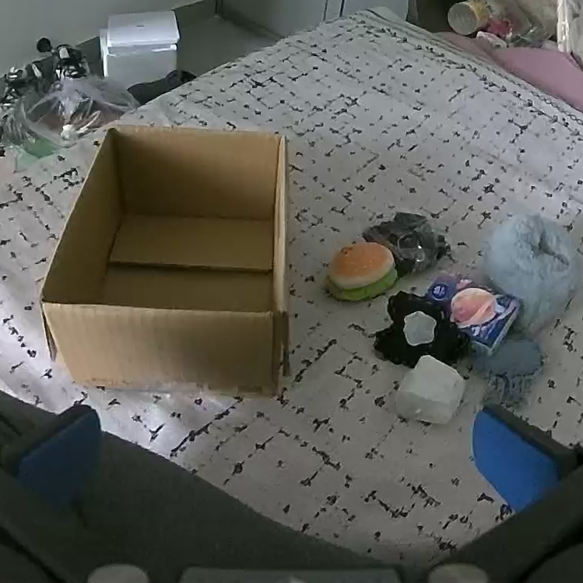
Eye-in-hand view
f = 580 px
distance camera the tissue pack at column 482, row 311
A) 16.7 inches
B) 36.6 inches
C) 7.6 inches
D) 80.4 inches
A) 16.7 inches
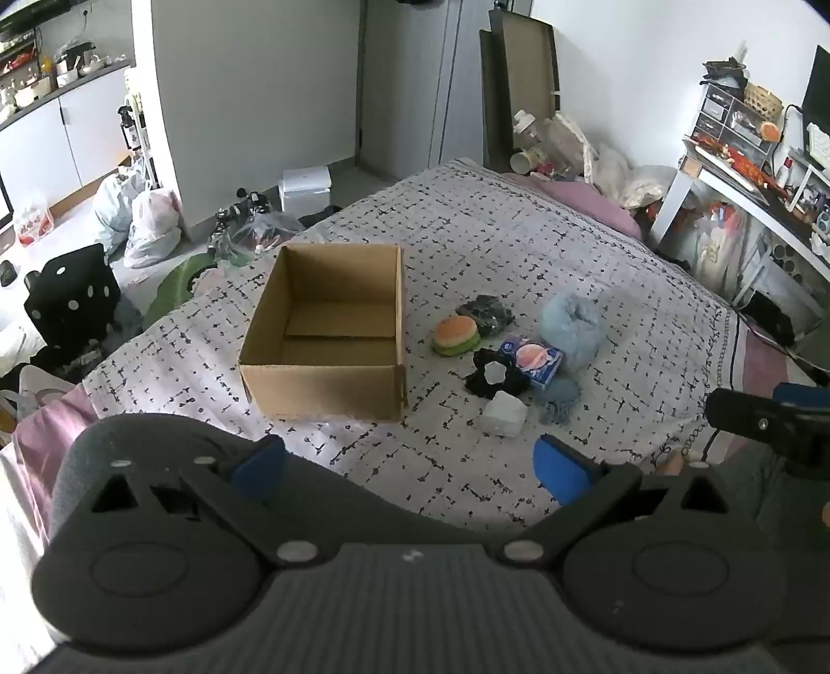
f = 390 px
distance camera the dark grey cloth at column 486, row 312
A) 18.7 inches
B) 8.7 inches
A) 18.7 inches
